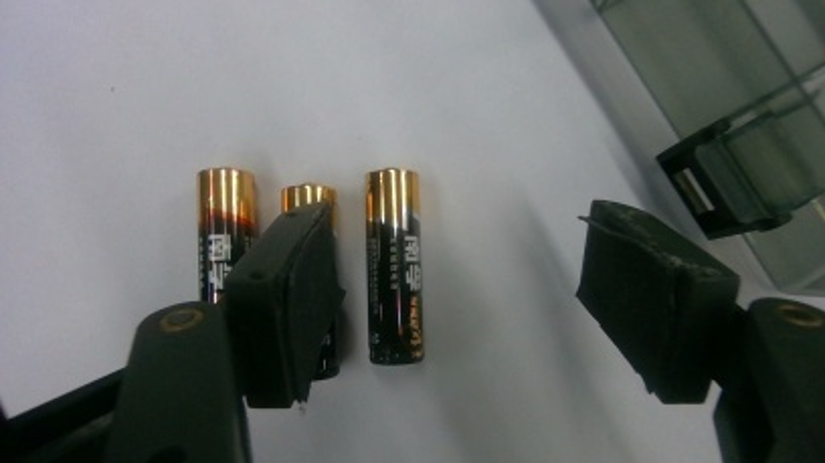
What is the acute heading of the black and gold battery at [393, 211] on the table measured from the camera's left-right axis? 90 deg
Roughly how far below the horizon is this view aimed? 84 deg
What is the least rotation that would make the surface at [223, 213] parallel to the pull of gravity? 77 deg
